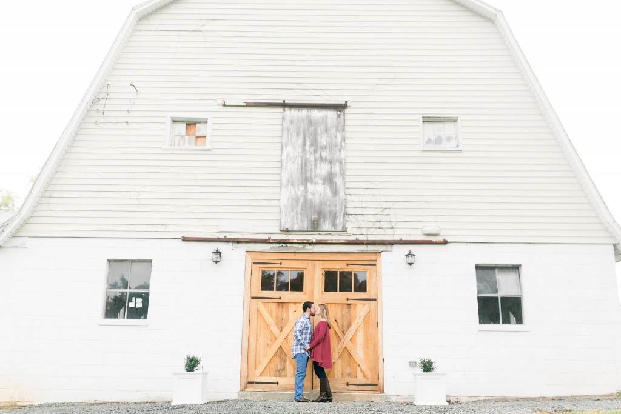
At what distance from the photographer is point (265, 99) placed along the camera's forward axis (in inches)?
427

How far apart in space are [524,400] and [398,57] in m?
7.03

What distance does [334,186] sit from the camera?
10406mm

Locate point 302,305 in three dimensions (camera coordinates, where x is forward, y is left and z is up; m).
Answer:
(9.92, 0.15, -1.85)

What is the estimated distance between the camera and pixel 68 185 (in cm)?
1041

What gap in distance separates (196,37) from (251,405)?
7.41 m

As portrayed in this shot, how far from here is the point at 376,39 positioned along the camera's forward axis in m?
11.1

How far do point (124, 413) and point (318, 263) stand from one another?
4.19m

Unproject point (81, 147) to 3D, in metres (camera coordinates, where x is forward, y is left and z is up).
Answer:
(10.59, 4.60, 1.19)

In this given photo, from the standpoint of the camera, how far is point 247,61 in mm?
11000

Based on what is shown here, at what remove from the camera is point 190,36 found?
438 inches

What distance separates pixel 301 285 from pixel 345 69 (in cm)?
456

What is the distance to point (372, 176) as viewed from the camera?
10.4 m

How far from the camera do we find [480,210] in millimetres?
10227

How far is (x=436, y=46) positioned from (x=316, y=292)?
567cm

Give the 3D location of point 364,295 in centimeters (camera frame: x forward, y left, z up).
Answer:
(997, -101, -167)

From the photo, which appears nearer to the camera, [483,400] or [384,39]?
[483,400]

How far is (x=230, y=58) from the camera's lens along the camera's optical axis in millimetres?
11016

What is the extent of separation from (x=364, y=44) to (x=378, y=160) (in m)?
2.57
